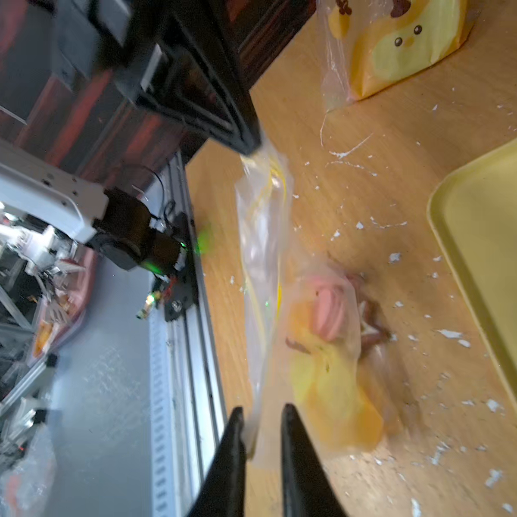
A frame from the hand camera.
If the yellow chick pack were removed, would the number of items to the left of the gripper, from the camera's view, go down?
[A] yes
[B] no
B
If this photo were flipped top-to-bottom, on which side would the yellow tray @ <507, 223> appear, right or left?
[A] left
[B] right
B
